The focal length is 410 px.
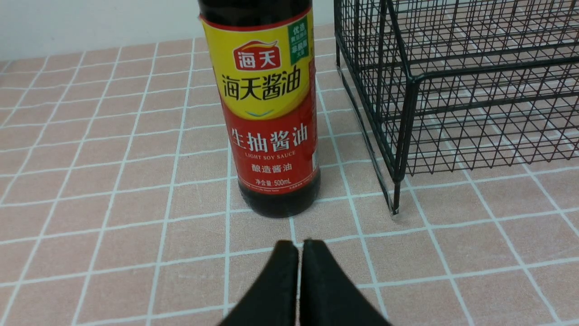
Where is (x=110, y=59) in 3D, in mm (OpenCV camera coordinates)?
(-227, -137, 517)

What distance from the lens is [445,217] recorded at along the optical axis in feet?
0.987

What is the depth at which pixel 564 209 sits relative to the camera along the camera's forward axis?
299 mm

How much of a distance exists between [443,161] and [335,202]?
3.97 inches

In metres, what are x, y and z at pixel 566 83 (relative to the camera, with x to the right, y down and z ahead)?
(0.271, -0.083, 0.403)

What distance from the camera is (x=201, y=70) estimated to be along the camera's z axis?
0.485m

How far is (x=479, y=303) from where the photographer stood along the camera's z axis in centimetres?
25.1

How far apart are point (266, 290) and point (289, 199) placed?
209mm

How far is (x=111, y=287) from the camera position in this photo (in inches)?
10.87

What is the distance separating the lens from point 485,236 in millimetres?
287

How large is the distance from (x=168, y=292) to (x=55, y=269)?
0.288 ft

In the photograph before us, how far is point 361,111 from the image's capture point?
1.324ft

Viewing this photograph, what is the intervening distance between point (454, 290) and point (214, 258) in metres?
0.161

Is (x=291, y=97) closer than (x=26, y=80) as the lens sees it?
Yes

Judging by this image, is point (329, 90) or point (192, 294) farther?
point (329, 90)

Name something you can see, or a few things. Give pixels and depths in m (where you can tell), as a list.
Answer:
- soy-sauce bottle (267, 118): 0.241 m
- rack (452, 91)

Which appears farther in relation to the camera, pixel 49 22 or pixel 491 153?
pixel 49 22

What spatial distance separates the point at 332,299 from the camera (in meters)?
0.082
